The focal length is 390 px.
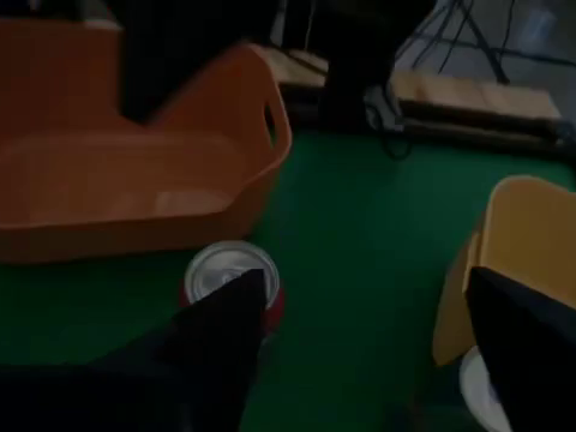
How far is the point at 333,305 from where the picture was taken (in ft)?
1.19

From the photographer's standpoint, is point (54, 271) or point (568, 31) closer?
point (54, 271)

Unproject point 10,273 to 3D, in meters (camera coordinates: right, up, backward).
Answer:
(-0.230, -0.047, -0.342)

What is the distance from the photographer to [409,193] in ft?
1.51

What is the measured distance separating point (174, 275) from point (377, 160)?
0.28m

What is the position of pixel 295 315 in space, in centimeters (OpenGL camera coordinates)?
(0.8, -8.9, -35.3)

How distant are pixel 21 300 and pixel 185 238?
5.40 inches

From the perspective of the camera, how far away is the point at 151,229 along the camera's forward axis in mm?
315

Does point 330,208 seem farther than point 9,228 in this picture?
Yes

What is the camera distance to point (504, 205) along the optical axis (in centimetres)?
33.9

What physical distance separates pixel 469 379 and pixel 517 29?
3.40m

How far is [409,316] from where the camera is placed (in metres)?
0.37

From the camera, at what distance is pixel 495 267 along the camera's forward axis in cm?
40.5

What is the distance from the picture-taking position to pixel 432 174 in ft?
1.60

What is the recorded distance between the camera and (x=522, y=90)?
643mm

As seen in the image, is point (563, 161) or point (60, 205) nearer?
point (60, 205)

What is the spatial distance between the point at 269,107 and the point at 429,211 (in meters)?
0.22

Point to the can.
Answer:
(231,274)
